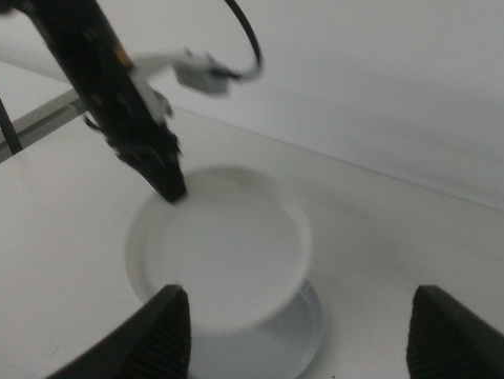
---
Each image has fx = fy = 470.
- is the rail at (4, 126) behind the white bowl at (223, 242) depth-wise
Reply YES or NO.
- YES.
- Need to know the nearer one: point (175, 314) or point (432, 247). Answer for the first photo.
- Point (175, 314).
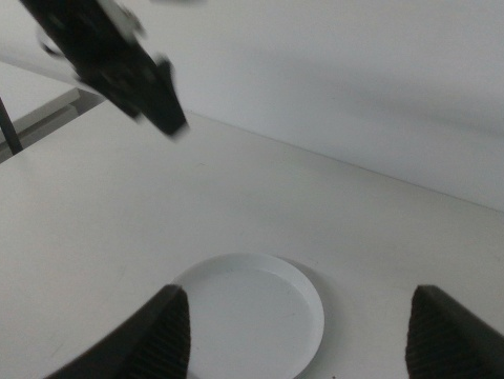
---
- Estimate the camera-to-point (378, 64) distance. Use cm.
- About 61.8 centimetres.
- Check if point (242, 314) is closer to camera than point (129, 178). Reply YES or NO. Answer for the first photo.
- YES.
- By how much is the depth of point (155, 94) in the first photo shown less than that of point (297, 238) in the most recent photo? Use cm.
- 18.1 centimetres.
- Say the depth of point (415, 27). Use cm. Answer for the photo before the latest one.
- About 56.4 centimetres.
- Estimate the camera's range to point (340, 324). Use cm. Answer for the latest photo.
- About 52.1 centimetres.
